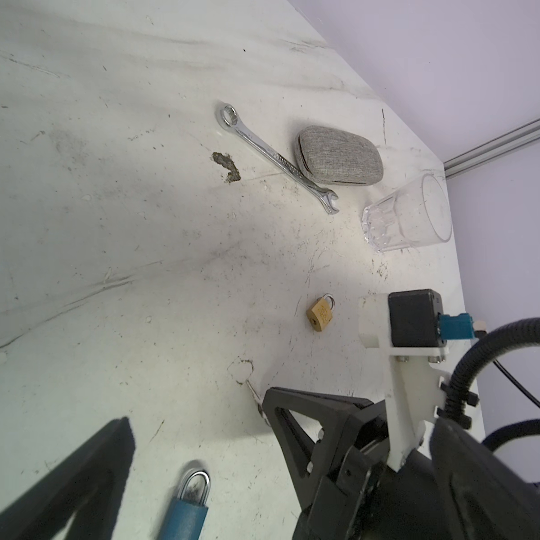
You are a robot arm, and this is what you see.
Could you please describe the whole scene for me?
A pale, scuffed surface with grey marks holds a few scattered items, including a wrench, a grey fabric-look case, a clear cup, a small brass-coloured padlock and a blue padlock. Black gripper parts and another dark mechanical device with a cable come into view along the lower and right edges. A plain, pale wall is visible at the upper right.
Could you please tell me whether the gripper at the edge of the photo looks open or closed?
It looks open.
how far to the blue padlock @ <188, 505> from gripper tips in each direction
My fingers reach the blue padlock @ <188, 505> once I move 5.9 cm to the left, 12.4 cm down and 4.7 cm forward.
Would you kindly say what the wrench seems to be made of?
The wrench seems to be made of shiny, silver-coloured metal.
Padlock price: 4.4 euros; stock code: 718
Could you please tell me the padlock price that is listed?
The listed padlock price is 4.4 euros.
